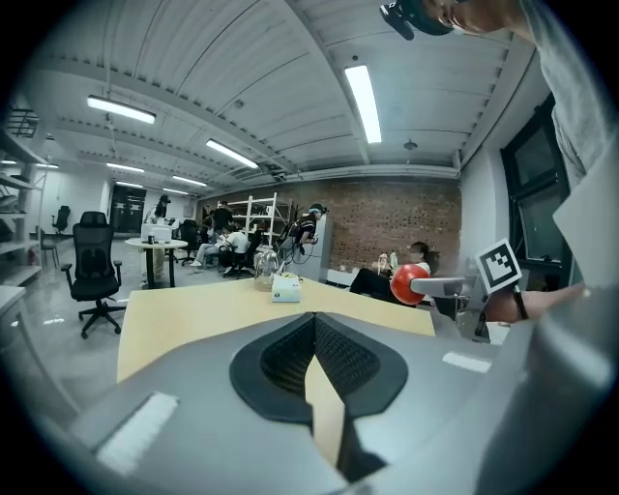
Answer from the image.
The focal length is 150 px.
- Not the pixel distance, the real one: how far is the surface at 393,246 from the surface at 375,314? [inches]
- 96.8 in
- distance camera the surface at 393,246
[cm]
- 265.5 cm
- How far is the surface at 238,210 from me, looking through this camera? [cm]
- 441.8 cm
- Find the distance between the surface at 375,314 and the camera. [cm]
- 58.4 cm
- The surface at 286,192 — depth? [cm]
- 383.1 cm
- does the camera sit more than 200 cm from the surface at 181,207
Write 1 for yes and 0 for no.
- 1
